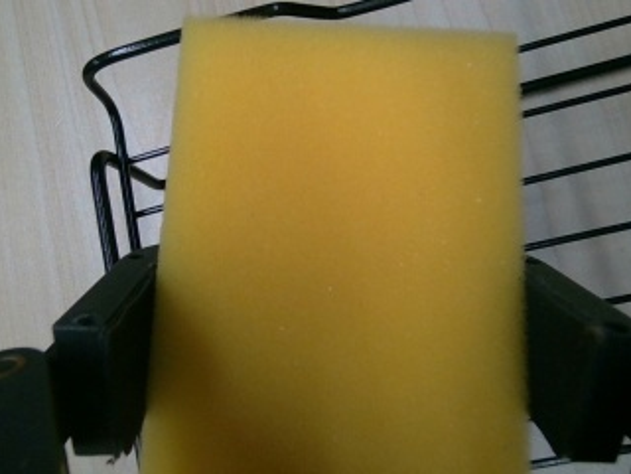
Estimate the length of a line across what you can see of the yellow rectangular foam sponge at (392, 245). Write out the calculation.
True size: about 6.5 cm
Opposite edges: (160, 245), (523, 245)
Size in the image = 523 - 160 = 363 px
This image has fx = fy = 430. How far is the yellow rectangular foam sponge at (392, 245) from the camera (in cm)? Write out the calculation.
Depth = focal length * true size / size in the image = 430 * 6.5 / 363 = 7.7 cm
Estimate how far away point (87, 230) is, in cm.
17.0
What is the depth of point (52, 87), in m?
0.179
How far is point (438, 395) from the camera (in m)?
0.072
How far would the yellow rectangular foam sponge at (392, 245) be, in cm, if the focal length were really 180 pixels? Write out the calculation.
Depth = focal length * true size / size in the image = 180 * 6.5 / 363 = 3.2 cm
